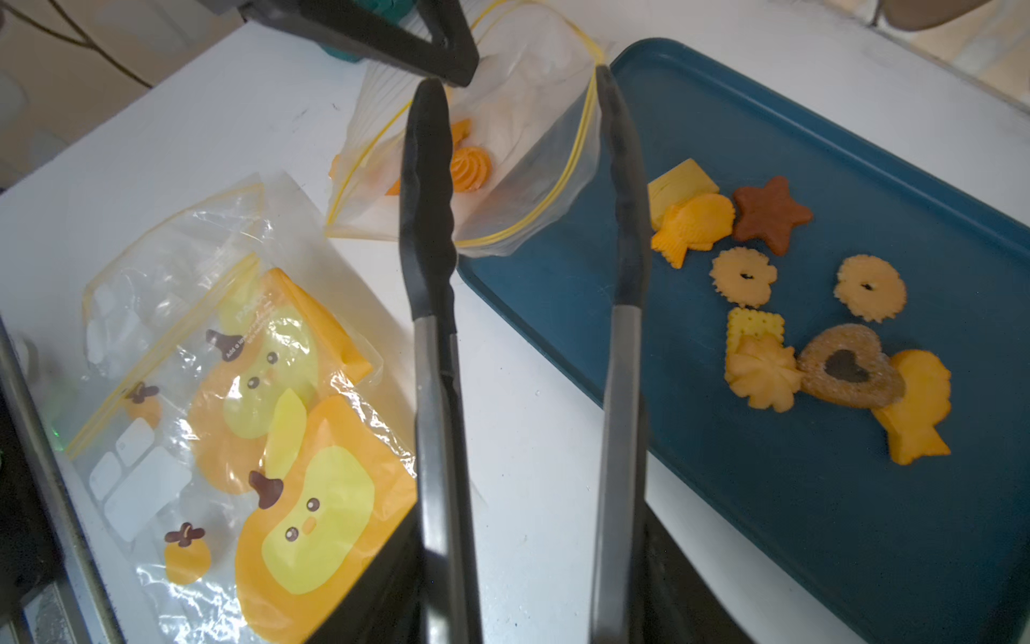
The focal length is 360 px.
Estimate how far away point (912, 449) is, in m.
0.210
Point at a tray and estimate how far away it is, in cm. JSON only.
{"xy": [906, 544], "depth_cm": 20.4}
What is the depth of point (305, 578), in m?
0.215
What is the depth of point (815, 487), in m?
0.216
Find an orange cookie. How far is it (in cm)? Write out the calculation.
Pixel: (870, 287)
Edge pixels: (857, 316), (884, 261)
Size in the image = √((884 − 857)² + (316 − 261)²) = 61 px
Real size ≈ 4.3 cm
Depth = focal length × real size ÷ size in the image = 360 × 4.3 ÷ 61 = 25.4 cm
